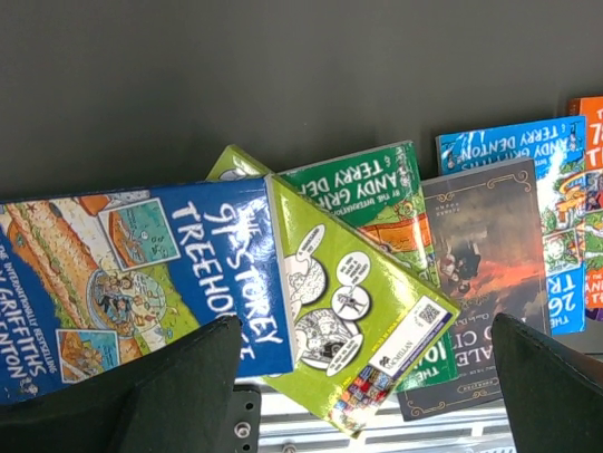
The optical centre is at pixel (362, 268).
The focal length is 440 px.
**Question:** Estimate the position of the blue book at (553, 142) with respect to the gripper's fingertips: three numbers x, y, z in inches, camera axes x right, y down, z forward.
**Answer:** [6.2, -4.9, 8.3]

